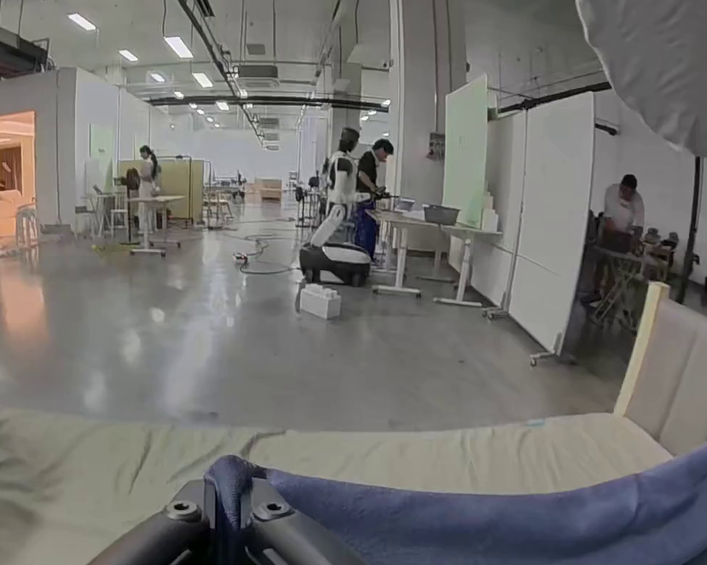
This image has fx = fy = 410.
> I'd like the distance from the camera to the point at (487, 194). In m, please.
3.77
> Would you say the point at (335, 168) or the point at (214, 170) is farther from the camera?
point at (214, 170)
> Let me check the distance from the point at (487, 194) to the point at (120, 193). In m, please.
4.97
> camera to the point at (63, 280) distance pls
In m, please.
3.37
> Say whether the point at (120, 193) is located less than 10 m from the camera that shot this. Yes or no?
Yes
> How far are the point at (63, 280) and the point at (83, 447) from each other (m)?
3.58
